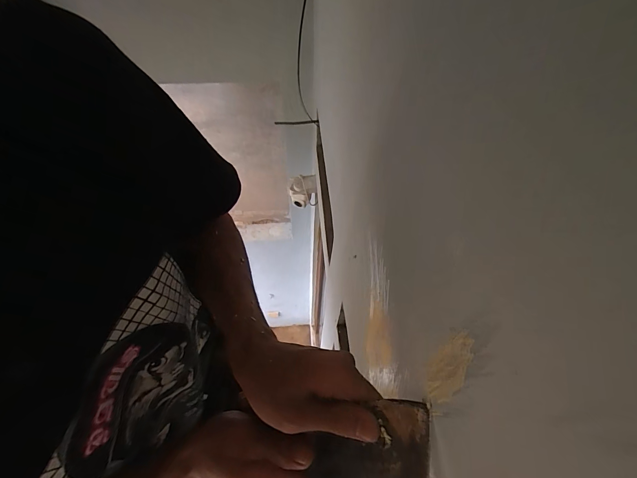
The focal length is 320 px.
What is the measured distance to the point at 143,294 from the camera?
244 mm

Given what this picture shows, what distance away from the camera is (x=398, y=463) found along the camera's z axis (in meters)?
0.195

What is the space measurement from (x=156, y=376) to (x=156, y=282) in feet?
0.388

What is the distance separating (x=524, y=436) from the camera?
56.2cm

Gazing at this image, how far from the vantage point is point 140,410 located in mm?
308

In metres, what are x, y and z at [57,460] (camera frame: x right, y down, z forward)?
(-0.173, 0.147, 0.209)

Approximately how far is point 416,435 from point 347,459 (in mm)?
55

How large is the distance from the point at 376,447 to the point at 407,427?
2.7 cm

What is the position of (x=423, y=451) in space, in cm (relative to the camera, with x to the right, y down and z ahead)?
(6.3, 12.8, 19.0)

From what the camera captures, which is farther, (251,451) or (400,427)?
(251,451)

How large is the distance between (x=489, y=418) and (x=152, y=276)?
65.4 centimetres

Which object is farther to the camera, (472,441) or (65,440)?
(472,441)

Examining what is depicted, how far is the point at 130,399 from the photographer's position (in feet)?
0.931

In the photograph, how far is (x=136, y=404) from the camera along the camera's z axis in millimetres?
295

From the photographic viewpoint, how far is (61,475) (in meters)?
0.218

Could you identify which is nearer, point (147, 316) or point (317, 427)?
point (317, 427)

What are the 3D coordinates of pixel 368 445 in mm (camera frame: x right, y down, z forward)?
(34, 137, 210)

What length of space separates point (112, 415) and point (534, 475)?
25.25 inches

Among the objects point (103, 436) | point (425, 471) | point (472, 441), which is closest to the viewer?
point (425, 471)

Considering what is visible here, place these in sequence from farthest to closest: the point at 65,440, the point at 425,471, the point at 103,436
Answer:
the point at 103,436, the point at 65,440, the point at 425,471

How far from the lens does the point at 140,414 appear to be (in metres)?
0.309

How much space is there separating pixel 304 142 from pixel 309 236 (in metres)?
0.489

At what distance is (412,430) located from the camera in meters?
0.197
